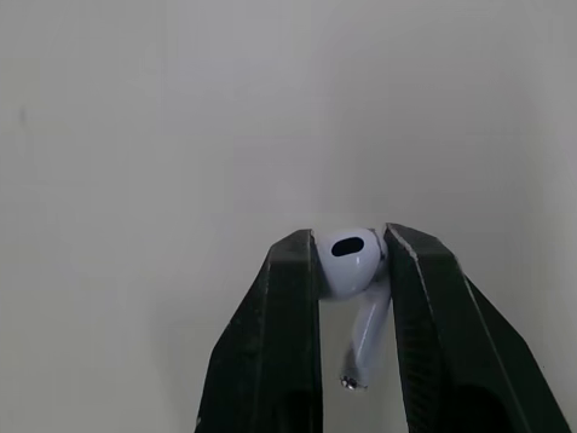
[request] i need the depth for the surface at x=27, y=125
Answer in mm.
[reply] 127
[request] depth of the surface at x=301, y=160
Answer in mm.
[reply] 114
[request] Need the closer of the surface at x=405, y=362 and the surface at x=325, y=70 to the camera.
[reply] surface at x=405, y=362
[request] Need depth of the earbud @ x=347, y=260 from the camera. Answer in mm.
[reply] 90
